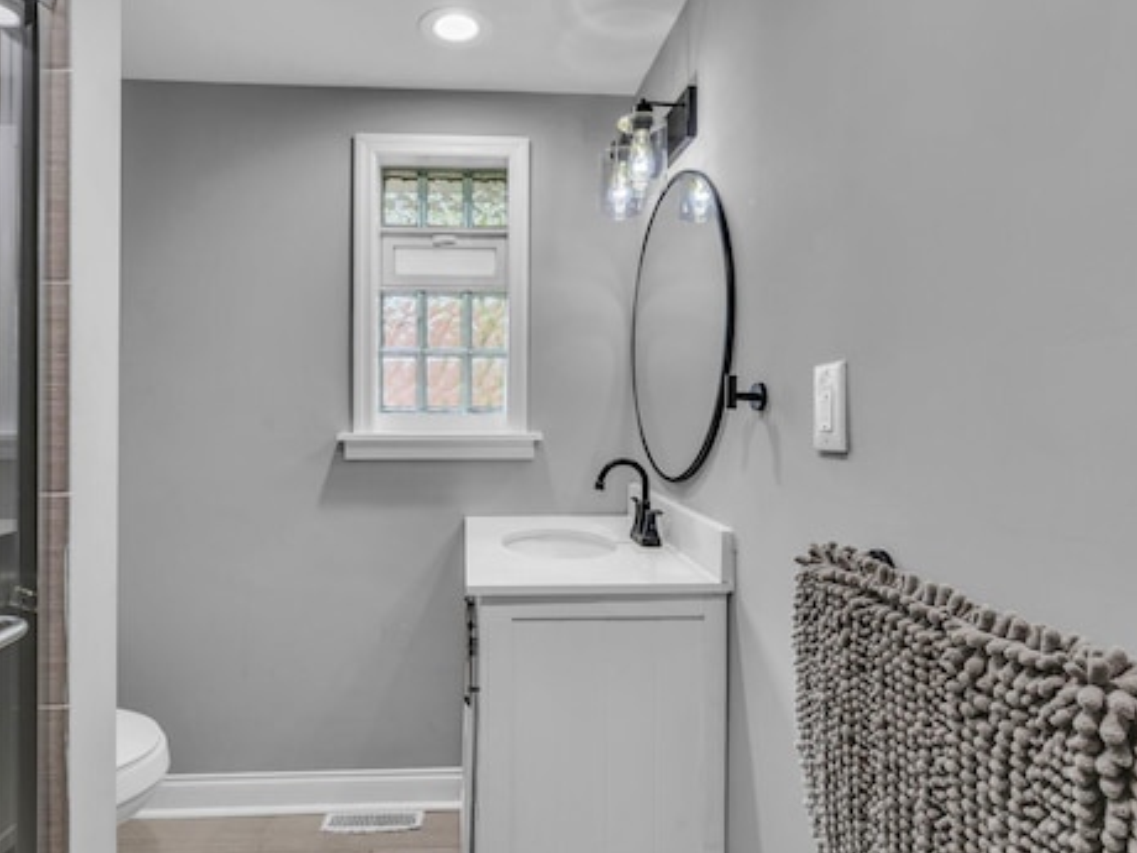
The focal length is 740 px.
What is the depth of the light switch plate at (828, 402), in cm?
115.6
